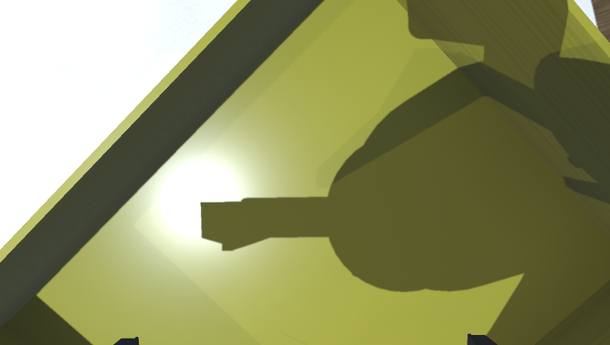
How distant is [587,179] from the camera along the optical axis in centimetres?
15.7

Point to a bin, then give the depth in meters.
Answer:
[355,206], 0.179 meters

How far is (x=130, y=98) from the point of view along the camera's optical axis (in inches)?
6.86

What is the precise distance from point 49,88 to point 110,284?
0.090 m

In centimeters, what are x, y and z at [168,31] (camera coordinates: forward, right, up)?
(17.1, -5.8, 6.0)

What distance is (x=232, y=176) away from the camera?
0.579ft

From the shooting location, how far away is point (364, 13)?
0.555 feet

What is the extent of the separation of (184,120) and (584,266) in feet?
0.609

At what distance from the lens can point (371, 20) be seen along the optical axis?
0.556 feet

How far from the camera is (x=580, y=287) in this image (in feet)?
0.612

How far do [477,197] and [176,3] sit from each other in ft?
0.506

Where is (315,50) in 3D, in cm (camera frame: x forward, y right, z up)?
(17.1, 0.4, 5.1)

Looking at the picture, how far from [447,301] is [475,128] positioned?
0.080m

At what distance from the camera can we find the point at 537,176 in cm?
17.9

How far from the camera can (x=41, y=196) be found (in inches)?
7.04
